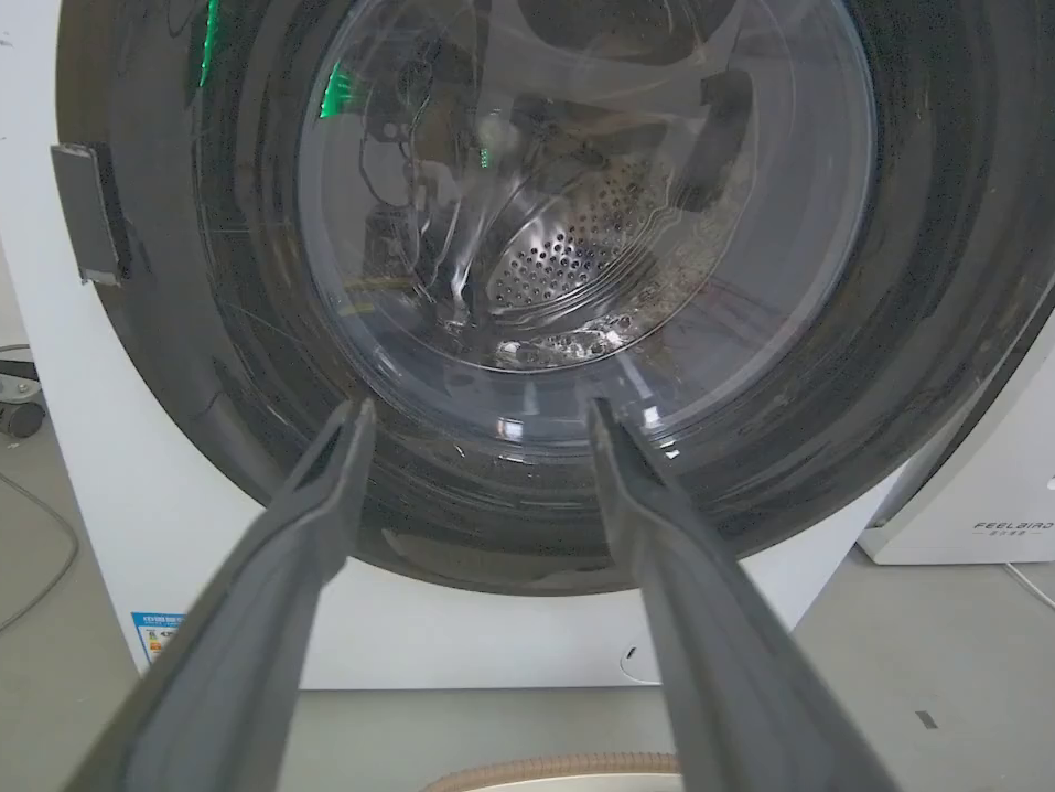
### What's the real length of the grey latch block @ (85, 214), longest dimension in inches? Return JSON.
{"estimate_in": 2.4}

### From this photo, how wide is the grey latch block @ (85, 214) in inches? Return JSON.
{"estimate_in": 1.0}

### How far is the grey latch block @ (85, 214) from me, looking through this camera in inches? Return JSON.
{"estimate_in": 9.2}

